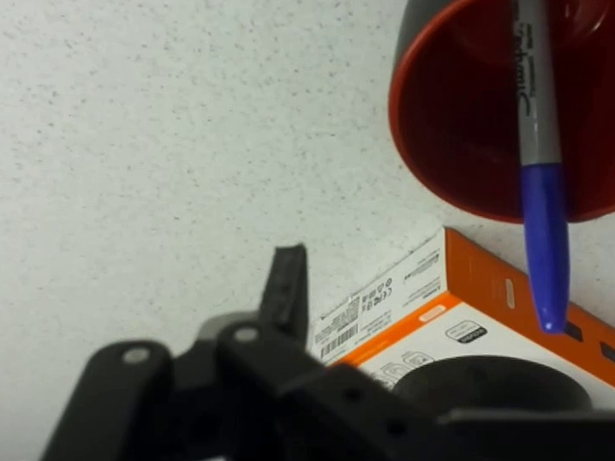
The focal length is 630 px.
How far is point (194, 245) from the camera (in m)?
0.38
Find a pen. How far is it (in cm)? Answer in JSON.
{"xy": [546, 249], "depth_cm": 18.5}
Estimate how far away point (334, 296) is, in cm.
39.2
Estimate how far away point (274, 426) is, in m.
0.10
